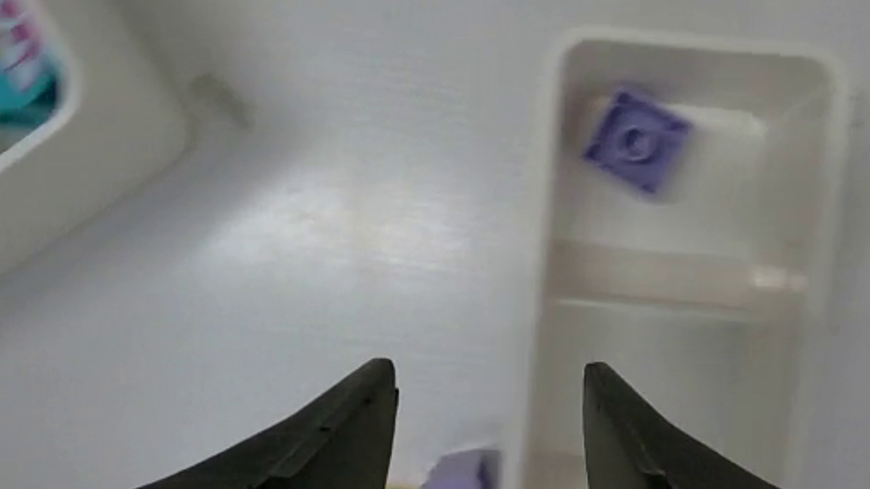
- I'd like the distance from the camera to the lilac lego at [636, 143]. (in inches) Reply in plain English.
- The lilac lego at [636, 143] sits 10.4 in from the camera.
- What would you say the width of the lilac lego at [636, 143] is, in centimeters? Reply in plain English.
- The lilac lego at [636, 143] has a width of 3.2 cm.
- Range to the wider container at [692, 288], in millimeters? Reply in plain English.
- The wider container at [692, 288] lies at roughly 280 mm from the camera.
